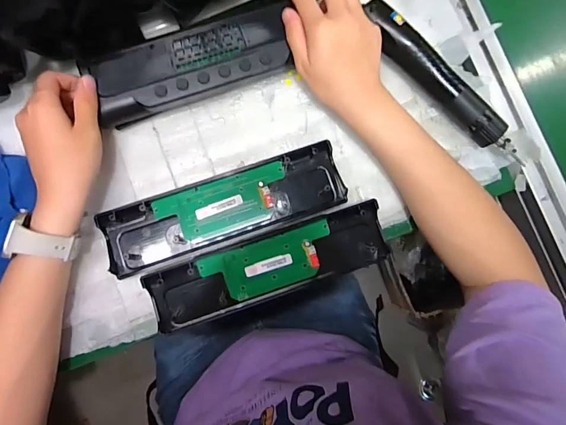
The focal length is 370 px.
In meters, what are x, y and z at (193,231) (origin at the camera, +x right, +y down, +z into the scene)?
(-0.091, 0.020, 0.375)

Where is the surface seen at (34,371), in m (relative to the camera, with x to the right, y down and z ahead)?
(-0.216, 0.138, 0.321)

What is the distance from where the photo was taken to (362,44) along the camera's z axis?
350mm

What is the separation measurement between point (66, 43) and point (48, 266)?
0.706 ft

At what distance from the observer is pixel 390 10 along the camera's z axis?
383mm

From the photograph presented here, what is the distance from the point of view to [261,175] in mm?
381

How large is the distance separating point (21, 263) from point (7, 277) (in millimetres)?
18

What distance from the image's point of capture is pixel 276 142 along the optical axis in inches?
15.71

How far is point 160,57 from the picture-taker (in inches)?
14.41

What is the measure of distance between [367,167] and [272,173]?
4.20 inches

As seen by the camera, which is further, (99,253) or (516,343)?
(99,253)

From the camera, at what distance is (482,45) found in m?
0.43

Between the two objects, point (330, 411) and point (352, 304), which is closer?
point (330, 411)

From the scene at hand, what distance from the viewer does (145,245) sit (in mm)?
375

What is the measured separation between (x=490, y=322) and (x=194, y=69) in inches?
14.05

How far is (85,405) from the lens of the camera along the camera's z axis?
1.08 meters

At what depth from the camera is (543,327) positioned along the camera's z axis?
0.972 ft

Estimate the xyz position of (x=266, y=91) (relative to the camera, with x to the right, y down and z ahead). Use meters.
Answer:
(-0.018, -0.133, 0.405)

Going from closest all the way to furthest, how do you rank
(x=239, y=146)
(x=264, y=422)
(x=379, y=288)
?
(x=264, y=422), (x=239, y=146), (x=379, y=288)

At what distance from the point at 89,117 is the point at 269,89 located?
7.19 inches

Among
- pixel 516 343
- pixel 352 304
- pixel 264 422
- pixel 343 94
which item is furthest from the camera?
pixel 352 304

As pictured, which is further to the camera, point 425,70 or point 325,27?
point 425,70

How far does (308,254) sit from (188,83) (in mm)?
210
